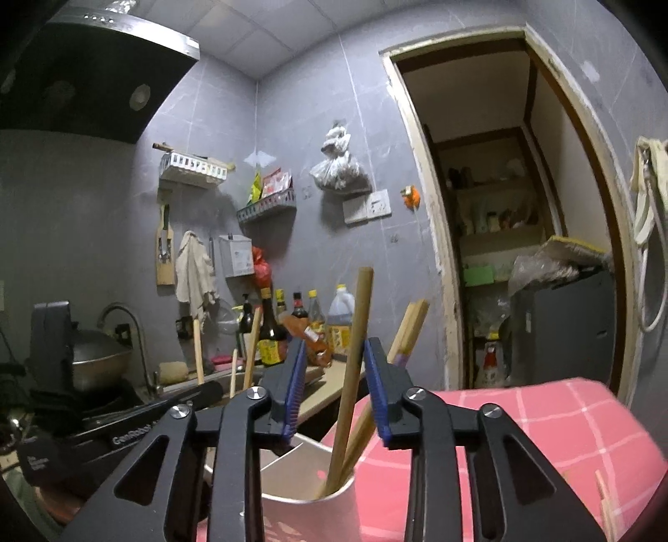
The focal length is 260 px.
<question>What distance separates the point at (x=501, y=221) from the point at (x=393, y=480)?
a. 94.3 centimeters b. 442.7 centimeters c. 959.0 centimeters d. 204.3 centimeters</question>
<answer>d</answer>
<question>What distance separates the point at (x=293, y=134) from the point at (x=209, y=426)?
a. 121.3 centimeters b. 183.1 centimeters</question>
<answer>a</answer>
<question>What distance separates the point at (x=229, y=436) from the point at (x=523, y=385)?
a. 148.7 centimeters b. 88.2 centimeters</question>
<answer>a</answer>
